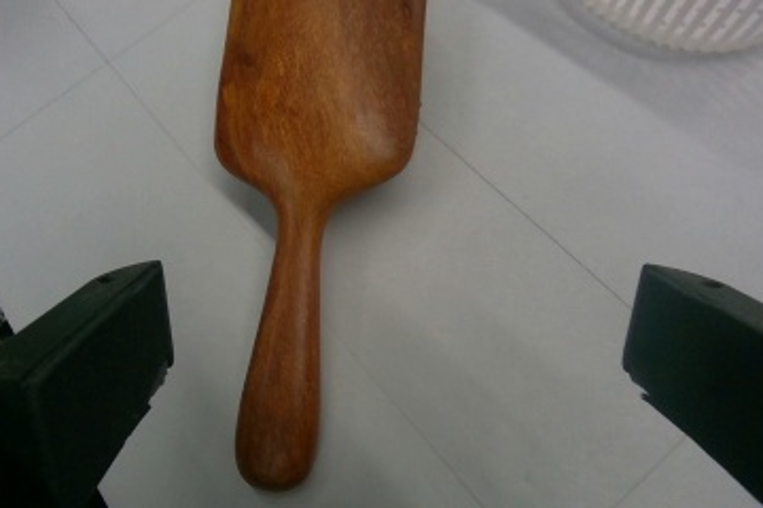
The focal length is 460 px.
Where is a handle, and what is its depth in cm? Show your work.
Position in the image: (276, 428)
Edge pixels: (254, 345), (317, 352)
Span in pixels = sqrt((317 - 254)^2 + (352 - 345)^2) = 63 px
Physical span: about 2.3 cm
Depth = focal length * physical span / span in pixels = 460 * 2.3 / 63 = 16.8 cm
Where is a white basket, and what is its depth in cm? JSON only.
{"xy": [691, 26], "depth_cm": 19.3}
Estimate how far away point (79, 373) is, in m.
0.064
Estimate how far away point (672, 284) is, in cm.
8.1
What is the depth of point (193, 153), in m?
0.223
